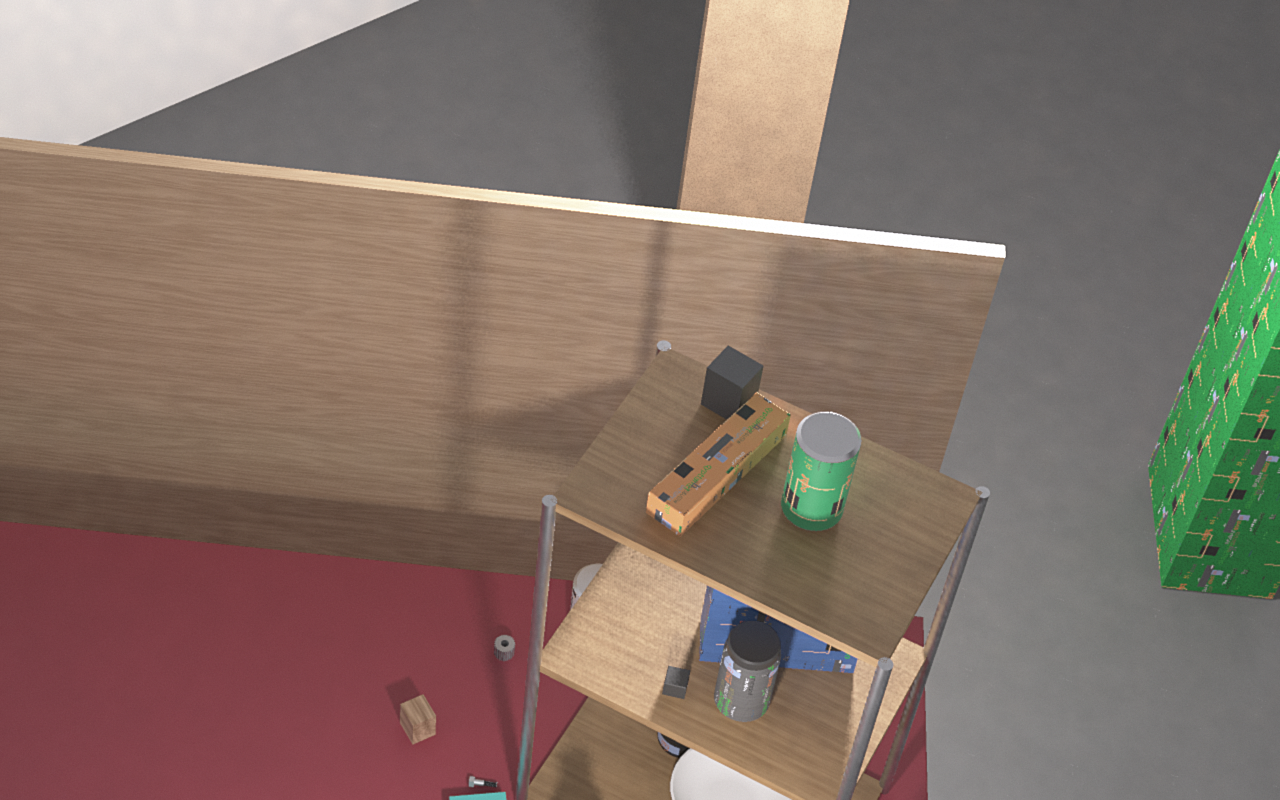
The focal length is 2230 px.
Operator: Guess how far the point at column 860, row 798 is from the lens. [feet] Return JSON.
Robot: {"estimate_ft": 9.2}
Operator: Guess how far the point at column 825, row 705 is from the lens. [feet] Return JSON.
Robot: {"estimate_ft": 8.3}
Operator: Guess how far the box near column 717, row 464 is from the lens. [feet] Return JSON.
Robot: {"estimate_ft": 7.6}
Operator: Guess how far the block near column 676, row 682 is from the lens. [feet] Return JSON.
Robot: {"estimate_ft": 8.2}
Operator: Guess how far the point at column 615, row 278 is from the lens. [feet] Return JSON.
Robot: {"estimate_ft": 9.3}
